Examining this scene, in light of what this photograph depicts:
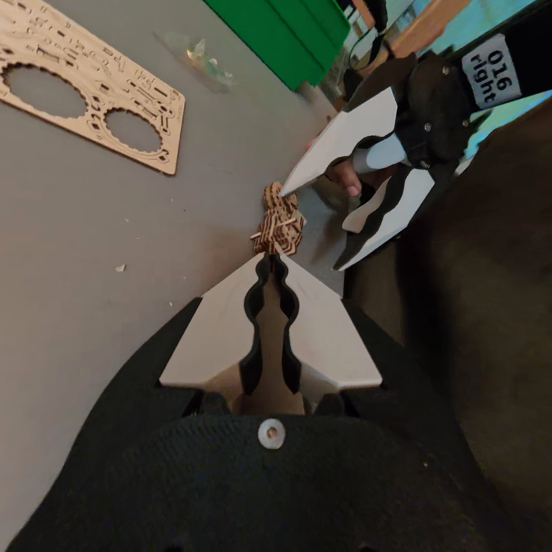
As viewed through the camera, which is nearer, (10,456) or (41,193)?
(10,456)

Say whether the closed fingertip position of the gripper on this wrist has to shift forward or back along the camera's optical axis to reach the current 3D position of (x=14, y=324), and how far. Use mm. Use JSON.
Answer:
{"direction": "back", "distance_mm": 61}

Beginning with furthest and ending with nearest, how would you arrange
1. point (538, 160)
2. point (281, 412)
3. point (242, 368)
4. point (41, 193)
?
point (538, 160) > point (281, 412) > point (41, 193) > point (242, 368)

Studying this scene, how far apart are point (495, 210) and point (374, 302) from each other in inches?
5.27

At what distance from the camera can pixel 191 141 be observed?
0.19m

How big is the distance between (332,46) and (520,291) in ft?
1.17

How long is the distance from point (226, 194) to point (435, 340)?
0.721 feet

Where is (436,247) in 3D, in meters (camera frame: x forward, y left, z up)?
(0.235, -0.164, 0.029)

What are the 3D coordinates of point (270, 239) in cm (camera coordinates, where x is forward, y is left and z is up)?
(16.6, 0.4, 2.6)

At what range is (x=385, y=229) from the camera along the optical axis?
166mm

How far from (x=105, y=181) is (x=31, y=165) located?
2.9 cm

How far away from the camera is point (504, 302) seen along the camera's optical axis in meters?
0.18

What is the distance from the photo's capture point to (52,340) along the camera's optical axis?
9.7 centimetres

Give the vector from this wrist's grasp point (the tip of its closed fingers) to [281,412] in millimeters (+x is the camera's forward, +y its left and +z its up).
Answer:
(2, -3, -105)

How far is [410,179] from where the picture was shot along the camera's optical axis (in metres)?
0.17

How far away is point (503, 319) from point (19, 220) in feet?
0.98

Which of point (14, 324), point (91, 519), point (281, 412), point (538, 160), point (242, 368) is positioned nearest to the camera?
point (91, 519)

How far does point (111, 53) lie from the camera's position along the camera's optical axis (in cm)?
16.3

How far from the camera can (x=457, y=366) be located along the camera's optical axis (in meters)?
0.18

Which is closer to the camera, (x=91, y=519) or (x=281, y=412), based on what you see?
(x=91, y=519)

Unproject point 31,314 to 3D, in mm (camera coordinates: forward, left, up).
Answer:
(96, 101, -16)

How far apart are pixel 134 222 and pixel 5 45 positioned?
0.11 meters

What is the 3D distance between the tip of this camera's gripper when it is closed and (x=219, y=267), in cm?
4.2

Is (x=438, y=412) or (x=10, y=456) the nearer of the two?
(x=438, y=412)

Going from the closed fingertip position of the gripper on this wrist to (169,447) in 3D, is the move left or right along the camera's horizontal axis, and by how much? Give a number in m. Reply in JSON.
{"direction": "left", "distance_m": 0.022}

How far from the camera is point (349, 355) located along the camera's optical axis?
0.07 meters

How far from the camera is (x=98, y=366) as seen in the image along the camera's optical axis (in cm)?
10.4
